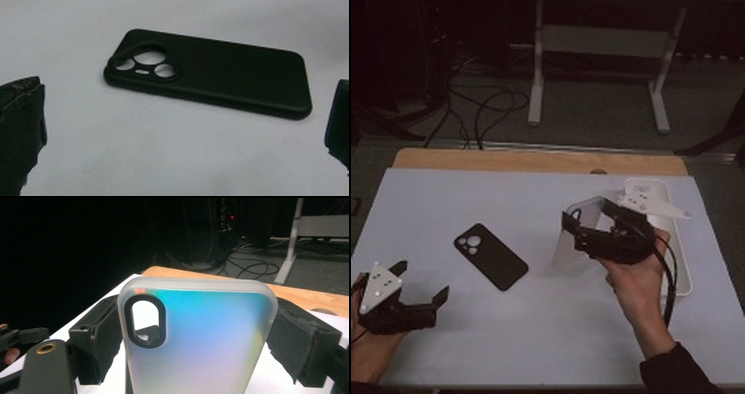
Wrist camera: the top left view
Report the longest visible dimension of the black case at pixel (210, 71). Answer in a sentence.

That's around 16.0 centimetres.

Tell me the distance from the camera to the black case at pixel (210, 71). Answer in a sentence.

That's 24.0 centimetres.

